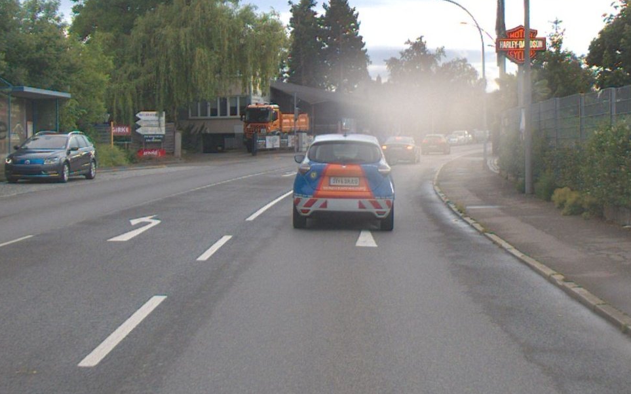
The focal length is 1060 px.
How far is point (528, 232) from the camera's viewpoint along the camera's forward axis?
16122 millimetres

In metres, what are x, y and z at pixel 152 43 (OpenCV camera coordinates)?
(-10.57, -9.51, 68.47)

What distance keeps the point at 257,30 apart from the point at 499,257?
58604 mm

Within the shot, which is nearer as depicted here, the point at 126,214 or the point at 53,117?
the point at 126,214

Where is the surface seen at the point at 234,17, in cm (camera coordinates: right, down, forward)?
(-539, -1131, 6949)

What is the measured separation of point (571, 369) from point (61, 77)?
3632 centimetres

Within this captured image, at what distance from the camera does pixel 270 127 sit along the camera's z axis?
7861 cm

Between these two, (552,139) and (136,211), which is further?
(552,139)

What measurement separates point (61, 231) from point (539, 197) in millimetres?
11341

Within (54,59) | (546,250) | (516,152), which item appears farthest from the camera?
(54,59)

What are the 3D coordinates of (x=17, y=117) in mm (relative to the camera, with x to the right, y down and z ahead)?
(-11006, -2815, 39141)

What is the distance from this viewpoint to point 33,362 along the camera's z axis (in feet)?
23.4

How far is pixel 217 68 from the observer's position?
70.2m

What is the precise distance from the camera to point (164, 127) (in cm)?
6817

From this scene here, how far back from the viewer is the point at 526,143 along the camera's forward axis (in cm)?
2693

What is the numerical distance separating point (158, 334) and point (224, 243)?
6667 mm

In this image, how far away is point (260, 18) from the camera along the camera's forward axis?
71298 mm

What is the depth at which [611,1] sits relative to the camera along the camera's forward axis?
27.2 meters

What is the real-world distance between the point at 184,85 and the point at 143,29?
445 cm

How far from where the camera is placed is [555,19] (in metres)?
74.3

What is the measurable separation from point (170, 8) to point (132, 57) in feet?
13.2

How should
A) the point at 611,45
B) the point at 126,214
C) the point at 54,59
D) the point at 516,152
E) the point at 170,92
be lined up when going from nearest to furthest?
1. the point at 126,214
2. the point at 611,45
3. the point at 516,152
4. the point at 54,59
5. the point at 170,92
